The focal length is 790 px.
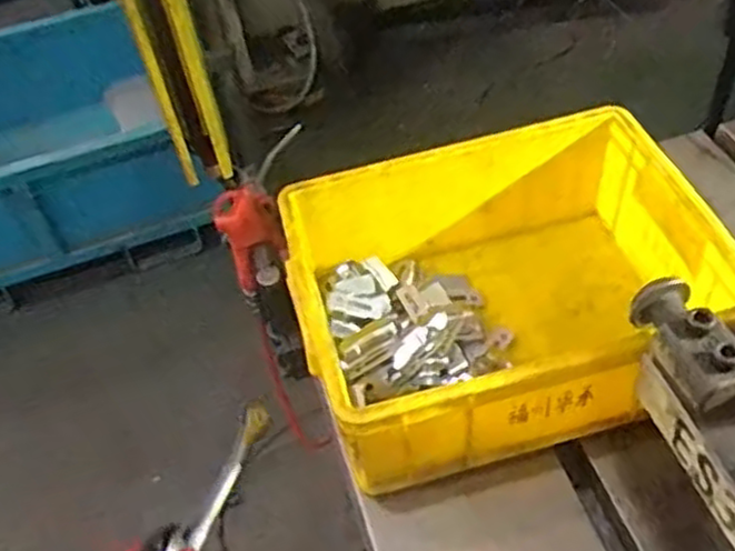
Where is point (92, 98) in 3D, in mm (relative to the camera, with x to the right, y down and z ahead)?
(-844, -545, 2407)

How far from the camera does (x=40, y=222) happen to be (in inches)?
79.60

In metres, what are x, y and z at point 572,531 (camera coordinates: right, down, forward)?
(0.154, 0.193, 0.595)

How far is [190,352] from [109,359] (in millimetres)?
210

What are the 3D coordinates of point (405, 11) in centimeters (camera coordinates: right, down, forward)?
(13.5, -94.2, 280.4)

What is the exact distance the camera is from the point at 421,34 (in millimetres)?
2781

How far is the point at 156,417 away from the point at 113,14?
1.19 metres

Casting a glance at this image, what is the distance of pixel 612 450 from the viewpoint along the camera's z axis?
649mm

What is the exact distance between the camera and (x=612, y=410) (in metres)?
0.65

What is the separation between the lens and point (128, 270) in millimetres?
2235

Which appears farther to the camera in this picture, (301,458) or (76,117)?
(76,117)

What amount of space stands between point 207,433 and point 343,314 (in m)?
1.28

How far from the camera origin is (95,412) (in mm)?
1944

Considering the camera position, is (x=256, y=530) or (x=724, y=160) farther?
(x=256, y=530)

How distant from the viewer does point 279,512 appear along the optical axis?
1.91 metres

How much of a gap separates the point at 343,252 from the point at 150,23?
300mm

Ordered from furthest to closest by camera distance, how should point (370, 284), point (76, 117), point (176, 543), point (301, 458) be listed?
point (76, 117) → point (301, 458) → point (370, 284) → point (176, 543)

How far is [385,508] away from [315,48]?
226.4 cm

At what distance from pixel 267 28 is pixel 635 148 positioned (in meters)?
2.08

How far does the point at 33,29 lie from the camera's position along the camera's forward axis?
90.67 inches

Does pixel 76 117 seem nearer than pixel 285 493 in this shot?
No

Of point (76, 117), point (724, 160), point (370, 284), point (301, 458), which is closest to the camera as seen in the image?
point (370, 284)

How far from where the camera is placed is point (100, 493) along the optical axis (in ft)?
6.28
